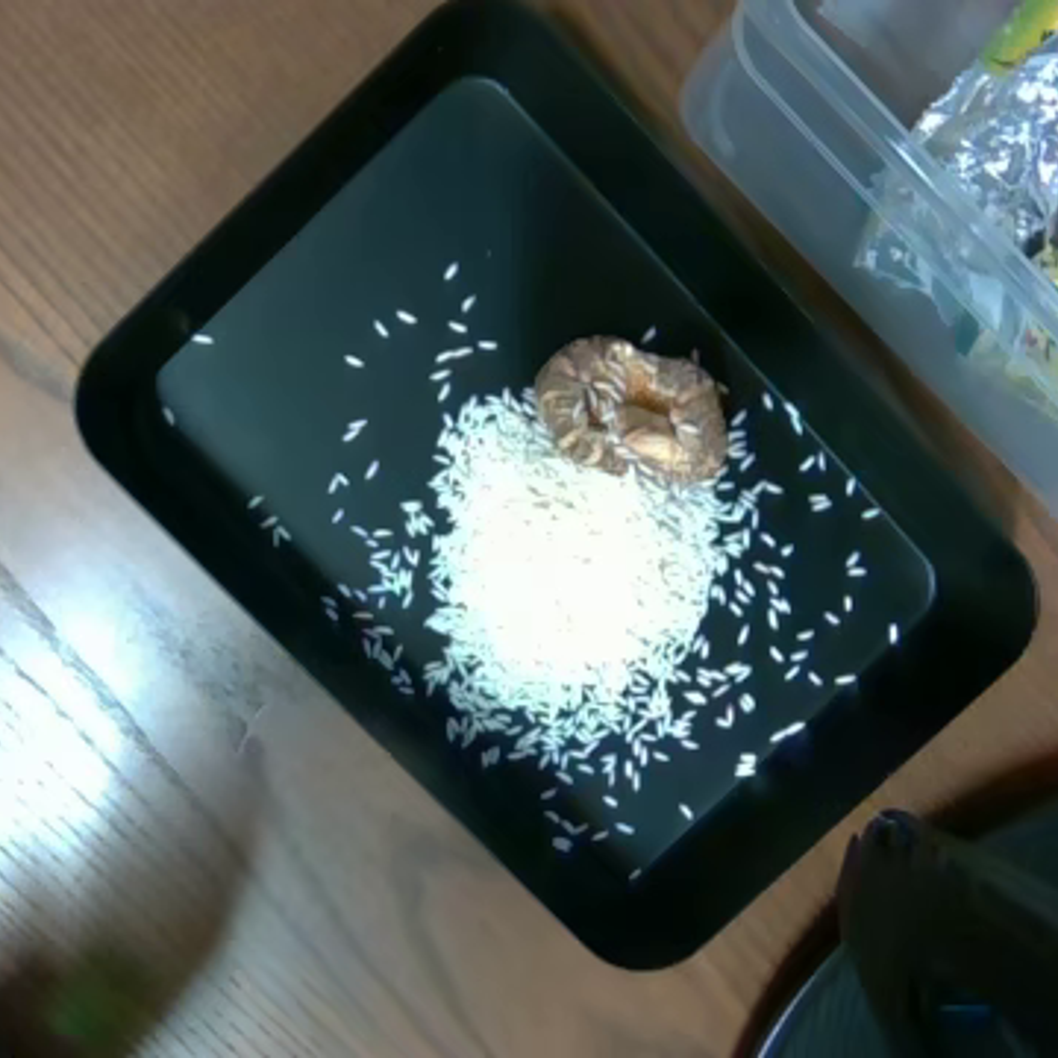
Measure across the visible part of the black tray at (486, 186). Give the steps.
Actual size ≈ 19.7 cm
Opposite edges: (348, 707), (774, 285)
Size in pixels = √((774 - 348)² + (707 - 285)²) = 600 px
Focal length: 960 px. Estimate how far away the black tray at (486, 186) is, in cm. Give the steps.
Distance from the camera = focal length × actual size / size in pixels = 960 × 19.7 / 600 = 31.5 cm
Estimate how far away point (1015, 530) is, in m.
0.34
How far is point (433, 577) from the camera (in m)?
0.33
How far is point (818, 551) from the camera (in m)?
0.33
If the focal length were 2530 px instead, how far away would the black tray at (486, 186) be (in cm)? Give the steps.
Distance from the camera = focal length × actual size / size in pixels = 2530 × 19.7 / 600 = 83.1 cm
